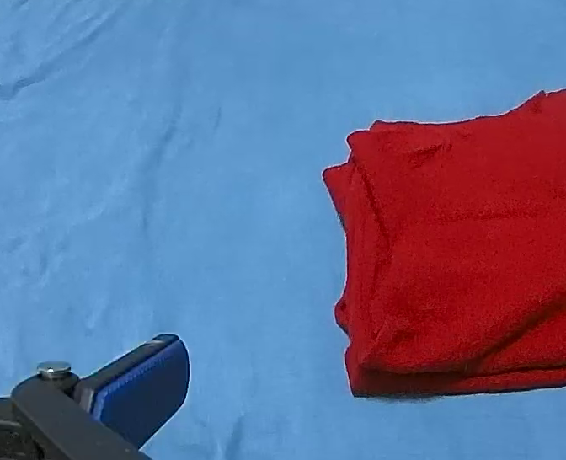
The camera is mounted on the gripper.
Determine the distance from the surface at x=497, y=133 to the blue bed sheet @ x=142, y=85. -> 37.8 cm
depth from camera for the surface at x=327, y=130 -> 56.0 cm
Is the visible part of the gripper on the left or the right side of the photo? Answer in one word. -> Left
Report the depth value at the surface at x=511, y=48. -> 63.3 cm
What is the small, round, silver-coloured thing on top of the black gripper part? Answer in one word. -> Screw
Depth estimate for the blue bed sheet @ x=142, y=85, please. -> 65.1 cm
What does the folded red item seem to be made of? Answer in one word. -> Fabric
